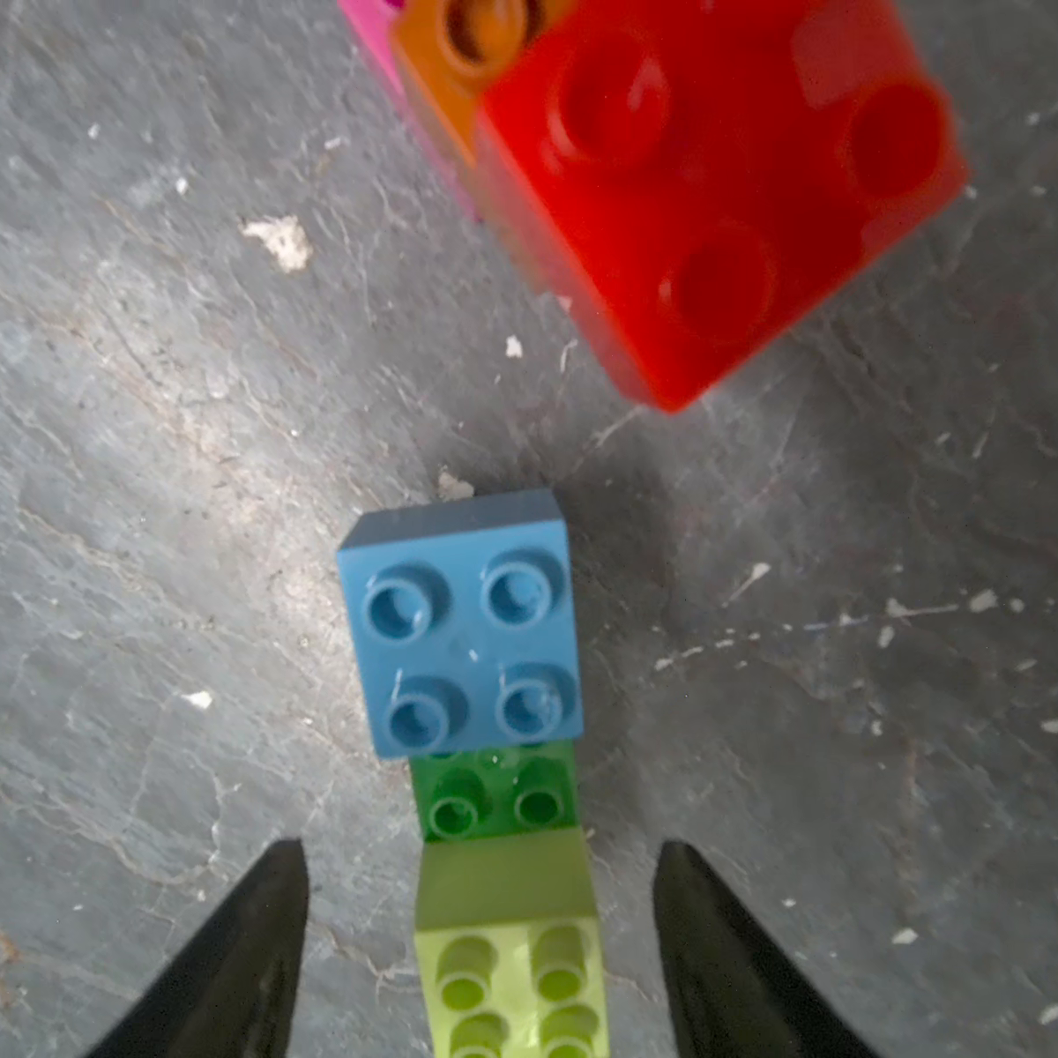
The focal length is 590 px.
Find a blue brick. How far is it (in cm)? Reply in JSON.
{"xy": [458, 582], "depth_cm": 8.3}
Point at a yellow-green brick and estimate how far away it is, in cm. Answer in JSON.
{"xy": [505, 901], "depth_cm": 10.4}
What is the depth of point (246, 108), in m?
0.100
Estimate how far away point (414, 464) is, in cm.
11.7
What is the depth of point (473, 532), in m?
0.082
